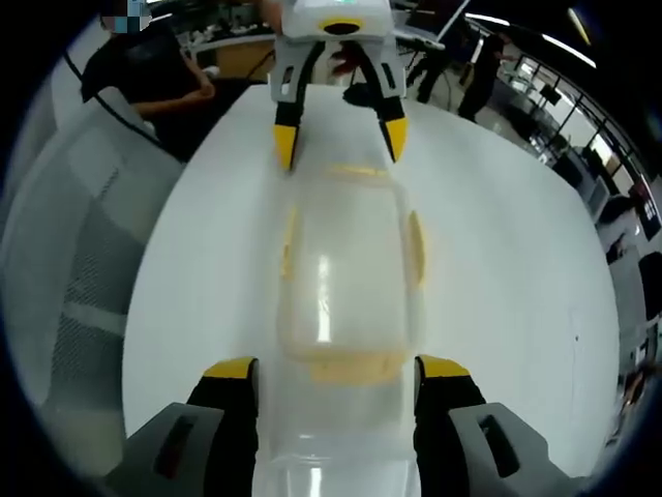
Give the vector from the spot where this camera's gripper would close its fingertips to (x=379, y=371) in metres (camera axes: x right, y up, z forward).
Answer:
(0.022, -0.031, 0.014)

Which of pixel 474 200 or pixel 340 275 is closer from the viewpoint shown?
pixel 340 275

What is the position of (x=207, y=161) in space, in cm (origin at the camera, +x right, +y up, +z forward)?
(-15.4, 11.4, 21.9)

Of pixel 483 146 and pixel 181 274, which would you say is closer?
pixel 181 274

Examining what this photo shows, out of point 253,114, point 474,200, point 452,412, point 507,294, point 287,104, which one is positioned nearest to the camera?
point 452,412

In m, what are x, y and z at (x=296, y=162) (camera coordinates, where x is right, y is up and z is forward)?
(-0.041, 0.102, 0.226)

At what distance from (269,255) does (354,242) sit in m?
0.072

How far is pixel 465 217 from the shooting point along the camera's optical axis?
0.221 metres

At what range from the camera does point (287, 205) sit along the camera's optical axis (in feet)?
0.650

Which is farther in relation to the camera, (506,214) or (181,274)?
(506,214)

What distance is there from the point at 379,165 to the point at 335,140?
67 millimetres

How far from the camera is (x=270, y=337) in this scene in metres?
0.146

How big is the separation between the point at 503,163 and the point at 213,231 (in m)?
0.499

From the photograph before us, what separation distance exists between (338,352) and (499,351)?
0.531 feet

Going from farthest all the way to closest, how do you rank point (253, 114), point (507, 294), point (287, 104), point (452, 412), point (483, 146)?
1. point (483, 146)
2. point (253, 114)
3. point (507, 294)
4. point (287, 104)
5. point (452, 412)

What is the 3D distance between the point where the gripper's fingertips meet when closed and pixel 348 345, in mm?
24

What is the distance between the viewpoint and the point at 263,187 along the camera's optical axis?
8.08 inches

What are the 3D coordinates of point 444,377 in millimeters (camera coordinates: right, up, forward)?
(48, -54, 76)

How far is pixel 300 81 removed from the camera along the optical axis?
0.139 m

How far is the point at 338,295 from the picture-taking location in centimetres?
16.5

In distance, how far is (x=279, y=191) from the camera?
0.205 metres

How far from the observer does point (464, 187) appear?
24.7 cm

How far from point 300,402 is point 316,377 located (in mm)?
22

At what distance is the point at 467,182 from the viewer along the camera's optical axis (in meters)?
0.254

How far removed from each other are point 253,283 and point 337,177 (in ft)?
0.446

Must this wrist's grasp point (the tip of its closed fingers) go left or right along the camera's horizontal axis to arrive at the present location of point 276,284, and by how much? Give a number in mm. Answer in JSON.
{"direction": "left", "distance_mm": 55}

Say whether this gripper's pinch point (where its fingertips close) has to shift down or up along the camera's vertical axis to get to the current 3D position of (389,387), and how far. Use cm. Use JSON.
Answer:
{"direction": "down", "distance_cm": 4.4}
